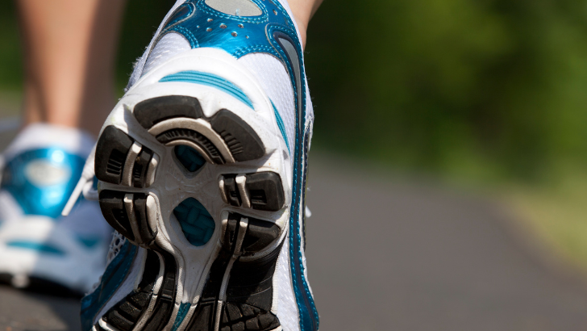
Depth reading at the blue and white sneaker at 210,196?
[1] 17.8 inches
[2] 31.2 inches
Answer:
1
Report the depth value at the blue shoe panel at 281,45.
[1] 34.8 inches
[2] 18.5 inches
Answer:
2
